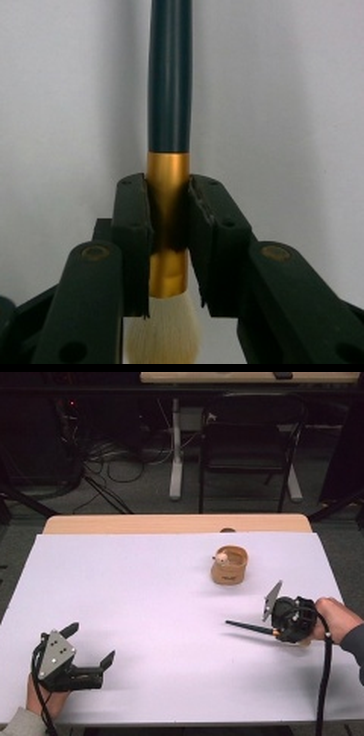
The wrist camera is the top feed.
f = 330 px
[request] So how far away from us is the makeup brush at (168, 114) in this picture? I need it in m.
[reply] 0.080
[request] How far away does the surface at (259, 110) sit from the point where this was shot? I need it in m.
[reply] 0.136
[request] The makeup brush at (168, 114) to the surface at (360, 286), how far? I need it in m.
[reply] 0.134
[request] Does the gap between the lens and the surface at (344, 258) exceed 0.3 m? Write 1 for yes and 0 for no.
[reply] 0
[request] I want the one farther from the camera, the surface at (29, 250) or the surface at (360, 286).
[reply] surface at (360, 286)
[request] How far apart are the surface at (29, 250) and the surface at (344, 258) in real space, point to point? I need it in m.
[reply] 0.136
